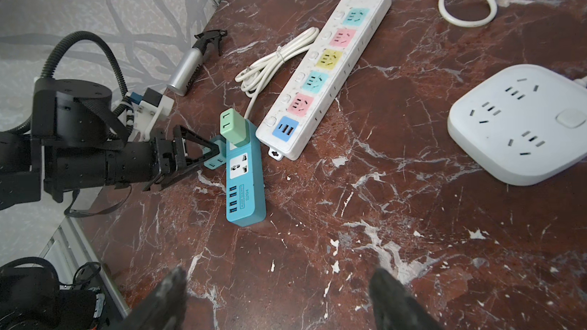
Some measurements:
- Sorting the pale green plug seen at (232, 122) and the blue power strip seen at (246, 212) by pixel row counted from the top, smallest first, which ends up first in the list: the blue power strip or the pale green plug?
Options: the pale green plug | the blue power strip
- the pale green plug
- Suppose the robot wants the universal socket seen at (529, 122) dead centre in its view. Should it rotate the camera right or left?
Options: right | left
- right
- Using only one horizontal arrow key, which one, right or left, walks a crosshair from the universal socket onto the pale green plug?
Options: left | right
- left
- In an image editor, if I drag the pale green plug horizontally until it overlaps the gripper, which direction, left or right, do I drag?
Options: right | left
- right
- If the universal socket and the pale green plug were towed in a line straight toward the camera, would the pale green plug be in front?
Options: no | yes
- no
- If the picture were flipped upside down, would the blue power strip be above the pale green plug?
Options: no | yes
- yes
